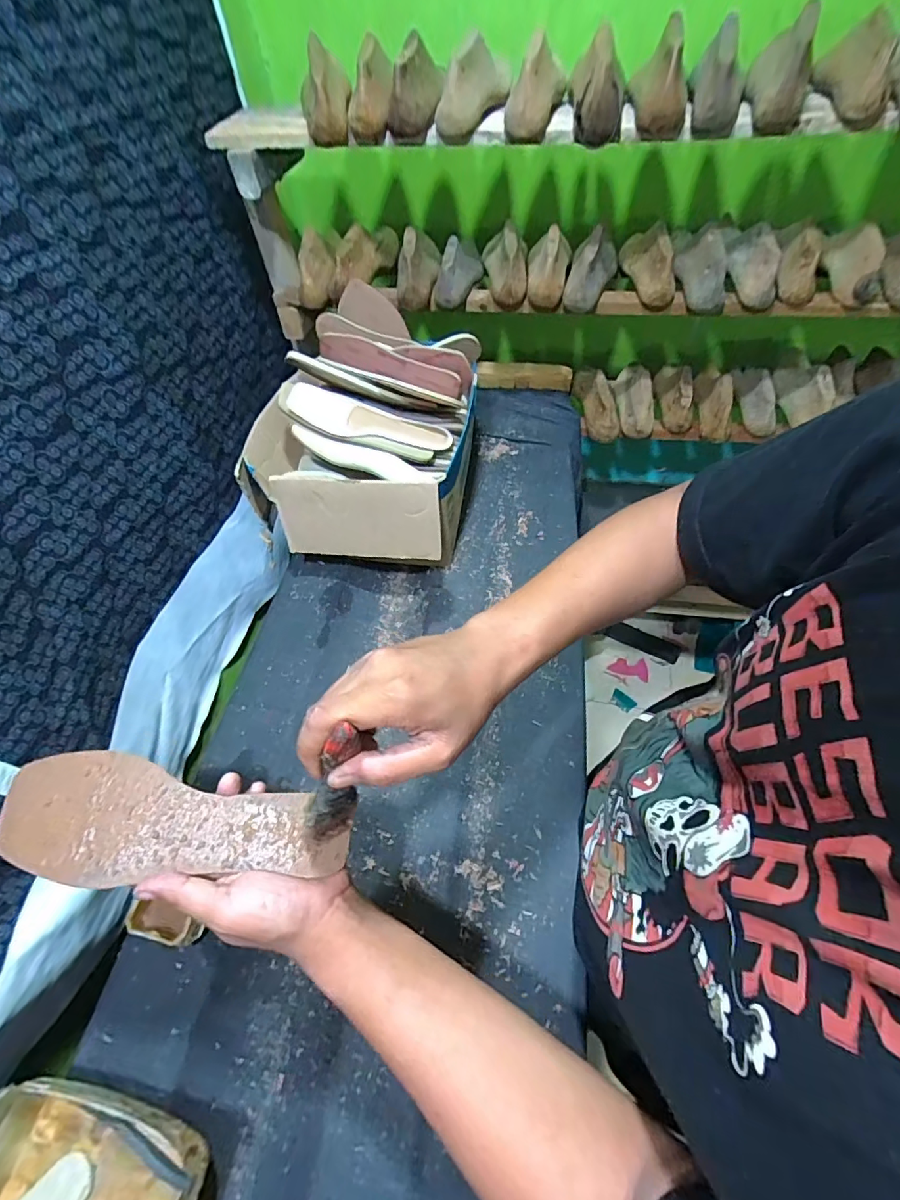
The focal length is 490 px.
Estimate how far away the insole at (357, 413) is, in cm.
76.2
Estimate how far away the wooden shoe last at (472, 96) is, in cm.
70.3
